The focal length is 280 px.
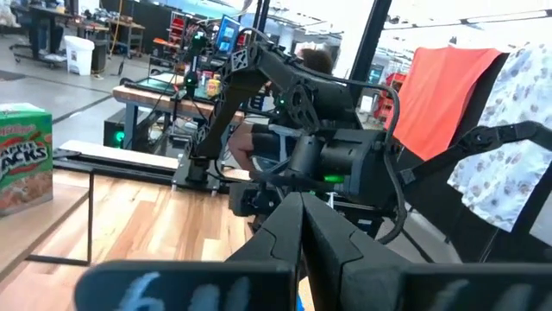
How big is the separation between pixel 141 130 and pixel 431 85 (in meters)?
3.007

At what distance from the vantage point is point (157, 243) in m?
0.557

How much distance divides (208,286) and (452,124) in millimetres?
3200

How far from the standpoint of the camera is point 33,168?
0.338m

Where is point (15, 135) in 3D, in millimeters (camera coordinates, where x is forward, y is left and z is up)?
(310, 294, 25)

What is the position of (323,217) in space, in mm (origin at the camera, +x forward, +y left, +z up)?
(82, -13, -18)

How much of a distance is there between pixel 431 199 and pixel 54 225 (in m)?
3.256

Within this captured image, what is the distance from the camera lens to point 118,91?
5.284 feet

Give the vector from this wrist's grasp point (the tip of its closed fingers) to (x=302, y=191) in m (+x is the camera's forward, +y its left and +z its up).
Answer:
(0.229, -0.019, -0.022)

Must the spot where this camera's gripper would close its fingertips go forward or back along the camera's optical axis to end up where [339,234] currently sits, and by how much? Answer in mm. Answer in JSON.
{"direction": "back", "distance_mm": 38}

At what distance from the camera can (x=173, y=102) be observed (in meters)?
1.679

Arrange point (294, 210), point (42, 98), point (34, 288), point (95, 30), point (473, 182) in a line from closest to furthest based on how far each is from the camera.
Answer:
point (294, 210) < point (34, 288) < point (473, 182) < point (42, 98) < point (95, 30)

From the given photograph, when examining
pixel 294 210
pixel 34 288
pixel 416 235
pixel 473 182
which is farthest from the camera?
pixel 416 235

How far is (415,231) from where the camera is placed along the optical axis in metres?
2.759

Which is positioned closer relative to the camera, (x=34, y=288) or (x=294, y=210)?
(x=294, y=210)

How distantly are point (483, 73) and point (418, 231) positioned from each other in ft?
5.303

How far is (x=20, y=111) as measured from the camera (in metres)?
0.313

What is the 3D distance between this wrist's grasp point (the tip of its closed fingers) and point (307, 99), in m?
0.235

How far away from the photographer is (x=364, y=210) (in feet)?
2.914

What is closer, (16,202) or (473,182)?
(16,202)

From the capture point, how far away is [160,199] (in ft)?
2.291

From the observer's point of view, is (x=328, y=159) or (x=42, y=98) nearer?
(x=328, y=159)

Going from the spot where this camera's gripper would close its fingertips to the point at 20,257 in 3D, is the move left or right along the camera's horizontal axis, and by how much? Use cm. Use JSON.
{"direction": "left", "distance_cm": 27.9}

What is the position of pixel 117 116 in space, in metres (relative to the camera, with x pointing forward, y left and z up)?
(2.122, 1.225, 0.317)

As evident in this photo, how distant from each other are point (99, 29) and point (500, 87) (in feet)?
18.186

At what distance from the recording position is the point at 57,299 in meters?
0.403

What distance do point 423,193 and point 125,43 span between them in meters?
5.076
